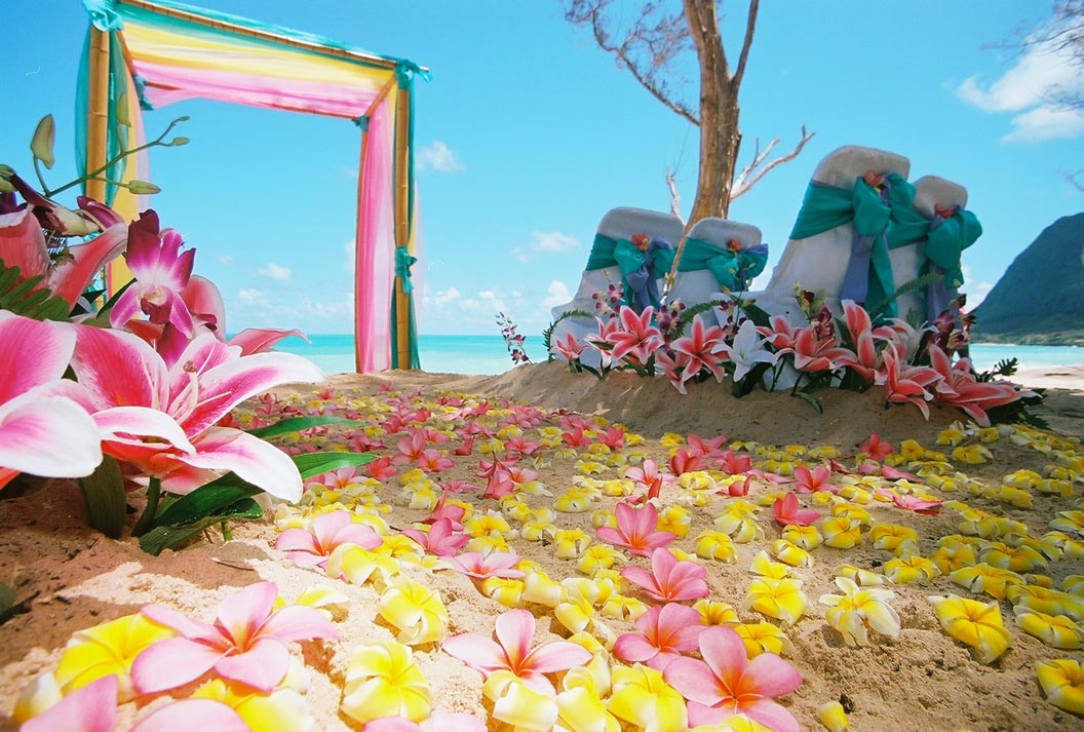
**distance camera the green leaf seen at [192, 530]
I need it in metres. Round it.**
0.51 m

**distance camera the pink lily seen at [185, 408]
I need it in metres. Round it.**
0.46 m

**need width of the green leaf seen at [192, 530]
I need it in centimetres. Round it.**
3 cm

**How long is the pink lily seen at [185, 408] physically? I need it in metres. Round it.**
0.17 m

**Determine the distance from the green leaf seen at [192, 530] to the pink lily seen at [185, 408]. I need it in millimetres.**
106 mm

